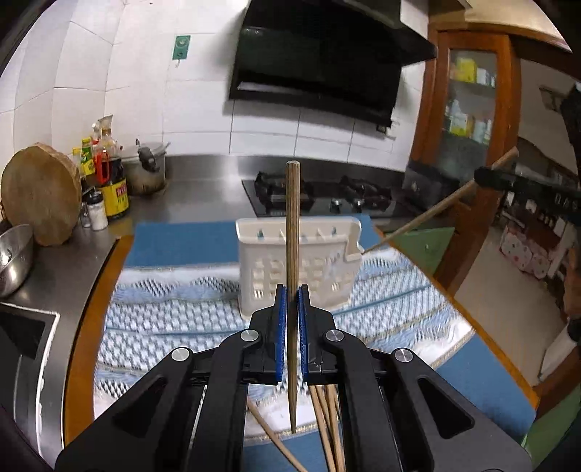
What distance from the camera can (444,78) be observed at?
917 mm

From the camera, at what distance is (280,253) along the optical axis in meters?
0.279

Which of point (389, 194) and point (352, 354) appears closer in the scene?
point (352, 354)

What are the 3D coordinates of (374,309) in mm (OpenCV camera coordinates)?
(151, 138, 379)

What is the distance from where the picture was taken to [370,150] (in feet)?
4.000

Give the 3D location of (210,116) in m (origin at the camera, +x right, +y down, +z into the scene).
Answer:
(-0.373, -0.532, 0.859)

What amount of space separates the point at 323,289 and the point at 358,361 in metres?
0.276

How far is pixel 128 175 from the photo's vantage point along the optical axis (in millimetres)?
650

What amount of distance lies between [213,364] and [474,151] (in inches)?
59.46

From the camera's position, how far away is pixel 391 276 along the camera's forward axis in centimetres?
46.6

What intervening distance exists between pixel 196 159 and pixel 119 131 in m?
0.429

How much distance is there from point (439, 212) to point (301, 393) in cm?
120.0

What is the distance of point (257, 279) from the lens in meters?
0.293

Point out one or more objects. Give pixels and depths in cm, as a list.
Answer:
- chopstick [292,232]: 10.2 cm

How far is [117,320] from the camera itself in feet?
0.836

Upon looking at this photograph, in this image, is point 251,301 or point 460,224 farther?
point 460,224

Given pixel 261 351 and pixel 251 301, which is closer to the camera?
pixel 261 351

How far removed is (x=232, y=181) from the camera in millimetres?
985
